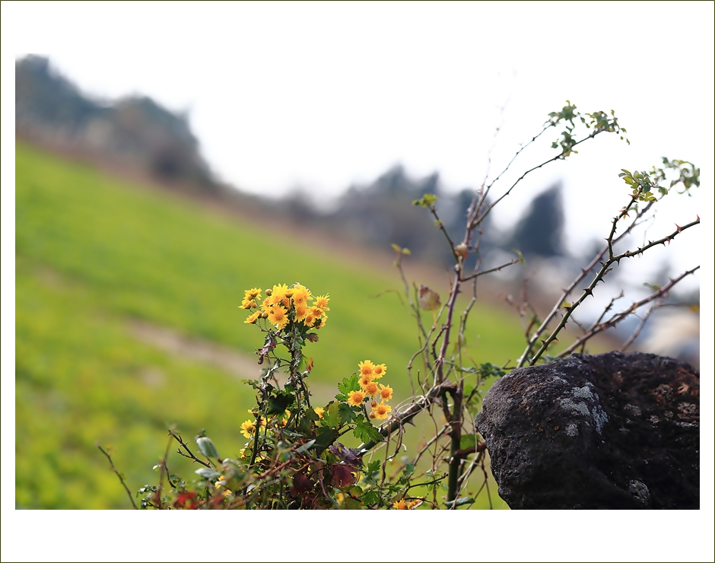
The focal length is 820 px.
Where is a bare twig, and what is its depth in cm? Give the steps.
Location: (118, 475)
Edge pixels: (97, 442), (138, 509)
Size in the image = sqrt((138 - 97)**2 + (509 - 442)**2) = 79 px
Physical size ~ 7.1 cm
Depth = focal length * physical size / size in the image = 820 * 7.1 / 79 = 73.7 cm
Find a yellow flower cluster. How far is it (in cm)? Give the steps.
Location: (287, 306)
Edge pixels: (241, 303), (329, 310)
Size in the image = sqrt((329 - 241)**2 + (310 - 303)**2) = 88 px
Physical size ~ 8.0 cm
Depth = focal length * physical size / size in the image = 820 * 8.0 / 88 = 74.5 cm
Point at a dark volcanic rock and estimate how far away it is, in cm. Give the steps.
Location: (595, 433)
Edge pixels: (481, 434), (699, 431)
Size in the image = sqrt((699 - 481)**2 + (434 - 431)**2) = 218 px
Physical size ~ 19.9 cm
Depth = focal length * physical size / size in the image = 820 * 19.9 / 218 = 74.9 cm
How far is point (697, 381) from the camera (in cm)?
80.7
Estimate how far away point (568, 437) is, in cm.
72.8
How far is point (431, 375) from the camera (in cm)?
85.6
